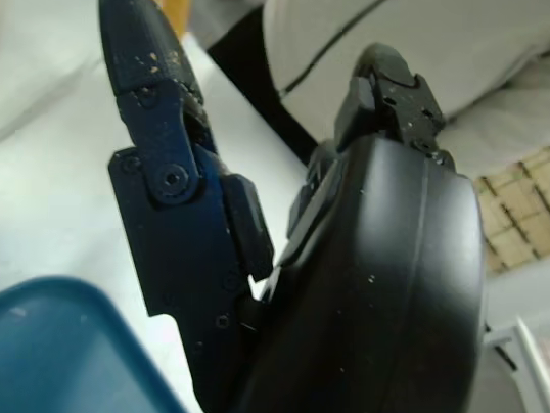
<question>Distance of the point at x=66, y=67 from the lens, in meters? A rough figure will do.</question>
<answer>0.26 meters</answer>
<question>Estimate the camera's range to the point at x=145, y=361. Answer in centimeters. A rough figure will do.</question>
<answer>17 centimeters</answer>
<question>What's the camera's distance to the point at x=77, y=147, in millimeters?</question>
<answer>233 millimeters</answer>
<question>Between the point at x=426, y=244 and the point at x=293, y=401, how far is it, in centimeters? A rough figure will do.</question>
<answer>4 centimeters</answer>
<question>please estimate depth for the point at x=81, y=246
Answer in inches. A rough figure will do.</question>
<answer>8 inches</answer>
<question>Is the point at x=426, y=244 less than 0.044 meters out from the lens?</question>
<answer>no</answer>
